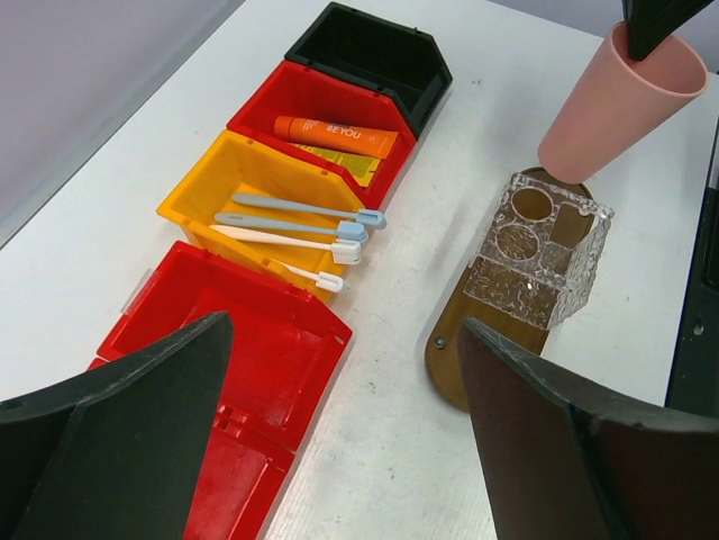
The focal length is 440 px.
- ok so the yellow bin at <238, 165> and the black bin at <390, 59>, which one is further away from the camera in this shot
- the black bin
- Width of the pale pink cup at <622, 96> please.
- 7.6 cm
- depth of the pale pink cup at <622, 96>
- 34.7 cm
